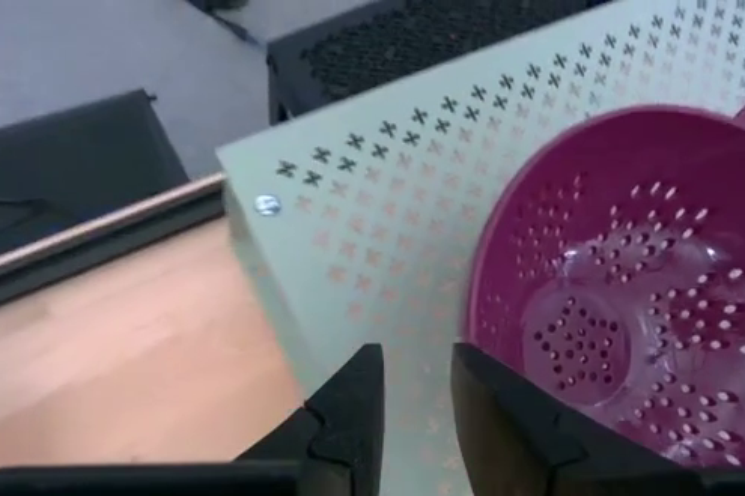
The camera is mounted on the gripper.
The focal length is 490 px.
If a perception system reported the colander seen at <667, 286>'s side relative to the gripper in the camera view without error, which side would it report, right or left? right
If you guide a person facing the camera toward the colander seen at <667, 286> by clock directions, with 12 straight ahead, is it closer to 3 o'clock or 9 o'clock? 9 o'clock
